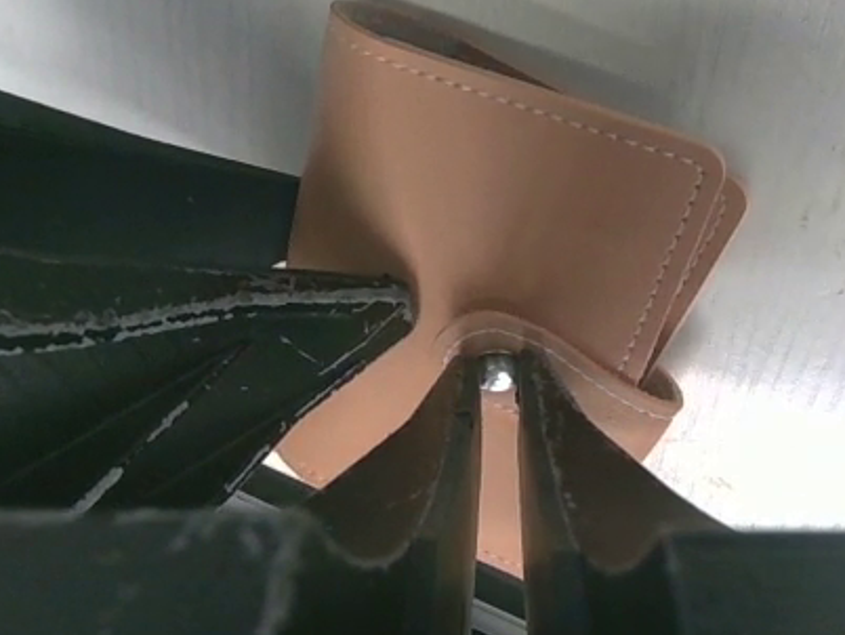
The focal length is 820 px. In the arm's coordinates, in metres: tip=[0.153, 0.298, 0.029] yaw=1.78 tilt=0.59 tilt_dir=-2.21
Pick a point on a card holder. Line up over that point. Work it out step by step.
Card holder: pixel (505, 188)
Going straight down, the gripper lands at: (539, 319)
Gap right in the picture ≈ 0.000 m
Gap up in the picture ≈ 0.034 m
Picture right, in the arm's axes = (cos(yaw), sin(yaw)) = (cos(1.78), sin(1.78)) = (-0.208, 0.978)
Picture up, in the arm's axes = (-sin(yaw), cos(yaw)) = (-0.978, -0.208)
Move = gap right × picture right + gap up × picture up = 0.000 × (-0.208, 0.978) + 0.034 × (-0.978, -0.208) = (-0.033, -0.007) m
New position = tip + move = (0.153, 0.298) + (-0.033, -0.007) = (0.120, 0.291) m
Distance to move = √((-0.033)² + (-0.007)²) = 0.034 m
Lined up before the move (within 0.02 m)? 0.034 ≥ 0.02, so no
